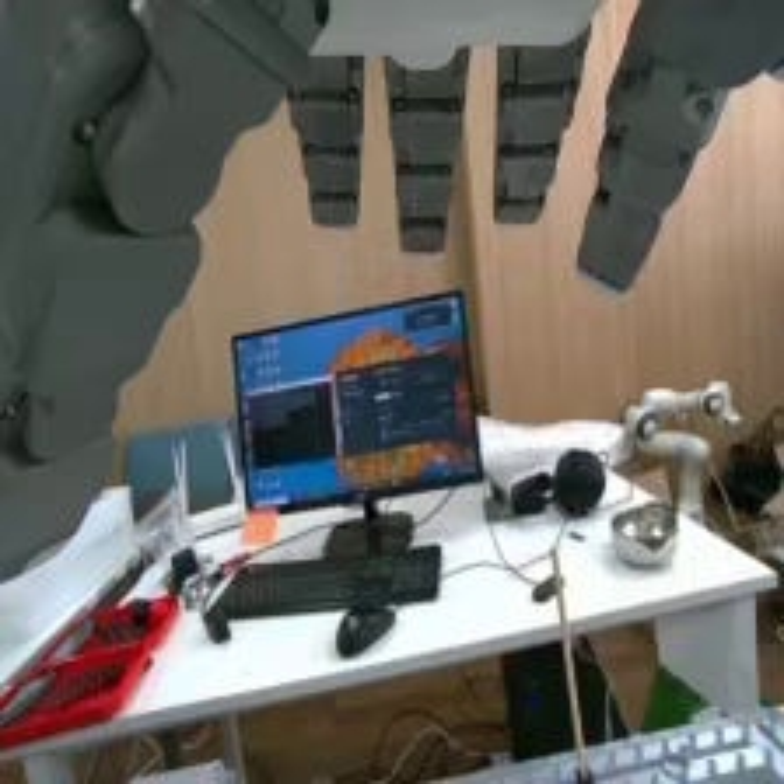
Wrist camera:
Question: I'm trying to figure out if the metal bowl or the monitor is closer to the camera. Which? Tell me briefly.
Answer: The metal bowl is closer.

Question: Measure the width of the metal bowl from the image. Tell me briefly.
Answer: About 10 centimetres across.

Question: how long is the monitor actually, not in the image
Tell me briefly.
Answer: I'd guess 54 centimetres.

